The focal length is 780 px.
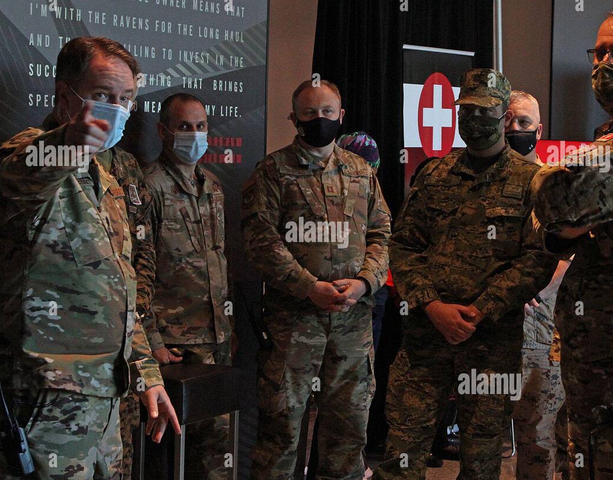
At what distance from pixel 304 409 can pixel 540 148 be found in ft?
9.42

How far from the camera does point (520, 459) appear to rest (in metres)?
3.30

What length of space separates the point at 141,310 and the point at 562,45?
4426 millimetres

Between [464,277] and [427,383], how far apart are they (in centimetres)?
40

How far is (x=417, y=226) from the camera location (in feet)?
9.63

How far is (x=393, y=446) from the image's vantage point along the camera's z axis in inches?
107

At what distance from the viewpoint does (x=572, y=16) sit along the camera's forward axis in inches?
243

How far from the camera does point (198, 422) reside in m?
3.19

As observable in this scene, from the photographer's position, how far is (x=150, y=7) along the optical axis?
353cm

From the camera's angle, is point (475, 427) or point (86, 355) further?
point (475, 427)

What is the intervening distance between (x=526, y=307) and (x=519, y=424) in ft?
1.68

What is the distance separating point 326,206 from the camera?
11.1 feet

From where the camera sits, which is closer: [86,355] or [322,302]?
[86,355]

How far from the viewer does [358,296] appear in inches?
130

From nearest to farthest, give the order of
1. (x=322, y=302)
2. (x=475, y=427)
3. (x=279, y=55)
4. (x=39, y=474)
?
1. (x=39, y=474)
2. (x=475, y=427)
3. (x=322, y=302)
4. (x=279, y=55)

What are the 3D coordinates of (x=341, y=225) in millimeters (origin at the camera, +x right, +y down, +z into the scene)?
(154, -61, 3397)

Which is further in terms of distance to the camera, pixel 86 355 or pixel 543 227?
pixel 543 227

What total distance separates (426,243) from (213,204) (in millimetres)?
1041

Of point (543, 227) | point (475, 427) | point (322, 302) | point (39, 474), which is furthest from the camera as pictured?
point (322, 302)

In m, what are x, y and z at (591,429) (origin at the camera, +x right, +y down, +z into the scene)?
(0.82, 0.55, 2.22)

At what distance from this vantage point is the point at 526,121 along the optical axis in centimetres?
363

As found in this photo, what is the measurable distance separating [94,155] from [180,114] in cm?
143

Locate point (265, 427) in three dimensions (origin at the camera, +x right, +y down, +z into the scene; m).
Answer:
(-0.18, 0.80, 3.32)
